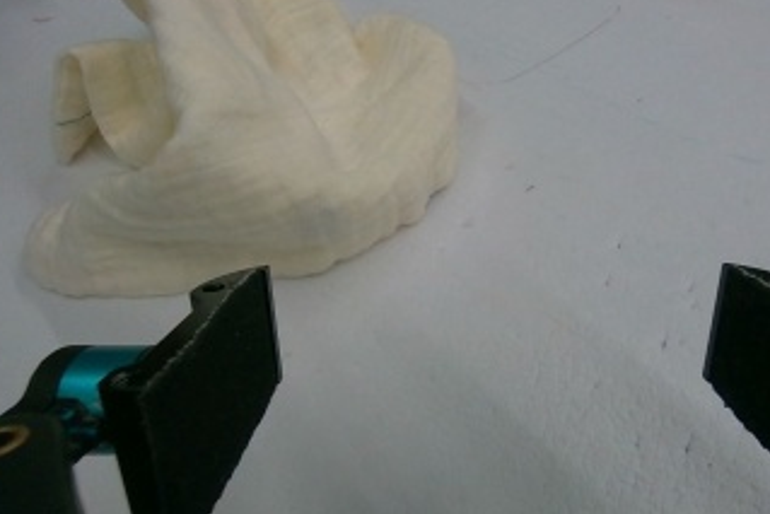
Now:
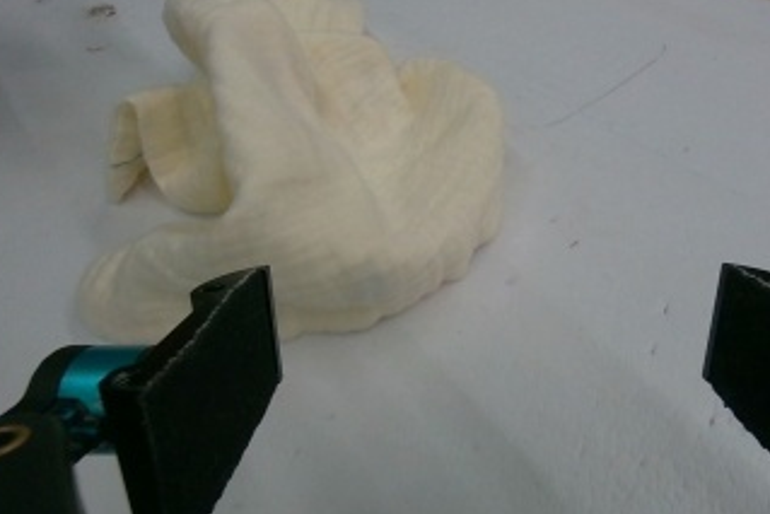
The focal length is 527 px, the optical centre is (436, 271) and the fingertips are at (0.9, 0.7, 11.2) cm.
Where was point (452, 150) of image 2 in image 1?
[406, 97]
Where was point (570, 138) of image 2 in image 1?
[526, 92]
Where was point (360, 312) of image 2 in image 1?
[314, 254]
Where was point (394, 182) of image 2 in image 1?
[348, 128]
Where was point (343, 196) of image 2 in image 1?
[293, 134]
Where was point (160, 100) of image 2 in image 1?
[105, 53]
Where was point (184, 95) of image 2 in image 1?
[131, 50]
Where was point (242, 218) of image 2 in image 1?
[185, 146]
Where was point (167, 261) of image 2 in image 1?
[112, 200]
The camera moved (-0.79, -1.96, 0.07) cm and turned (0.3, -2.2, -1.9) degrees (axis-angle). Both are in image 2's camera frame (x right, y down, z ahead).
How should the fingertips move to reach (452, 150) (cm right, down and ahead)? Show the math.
In image 1: (406, 97)
Lens distortion: small
Corrected for the turn = (406, 97) rotated by (-0.3, 2.2, 1.9) degrees = (432, 100)
Parallax in y = 100 − 150 = -50 px
Pixels from centre = 100 − 271 = -171 px
Depth = (focal length × move down − pixels from centre × move ahead) / parallax = (527 × (-1.96) − (-171) × 0.07) / (-50) = (-1032.92 − (-11.97)) / (-50) = -1020.95 / (-50) = 20.4 cm
Right of the camera = (x − centre x) × depth / focal length = (452 − 436) × 20.4 / 527 = 0.6 cm
Down from the camera = (y − centre y) × depth / focal length = (150 − 271) × 20.4 / 527 = -4.7 cm
Offset = (right, down, depth) − fingertips = (0.6, -4.7, 20.4) − (0.9, 0.7, 11.2) = (-0.3, -5.4, 9.2) cm
Between the fingers? no
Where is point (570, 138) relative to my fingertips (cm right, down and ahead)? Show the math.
In image 1: (526, 92)
Lens distortion: small
Corrected for the turn = (526, 92) rotated by (-0.3, 2.2, 1.9) degrees = (553, 97)
Parallax in y = 97 − 138 = -41 px
Pixels from centre = 97 − 271 = -174 px
Depth = (focal length × move down − pixels from centre × move ahead) / parallax = (527 × (-1.96) − (-174) × 0.07) / (-41) = (-1032.92 − (-12.18)) / (-41) = -1020.74 / (-41) = 24.9 cm
Right of the camera = (x − centre x) × depth / focal length = (570 − 436) × 24.9 / 527 = 6.3 cm
Down from the camera = (y − centre y) × depth / focal length = (138 − 271) × 24.9 / 527 = -6.3 cm
Offset = (right, down, depth) − fingertips = (6.3, -6.3, 24.9) − (0.9, 0.7, 11.2) = (5.4, -7.0, 13.7) cm
Between the fingers? no
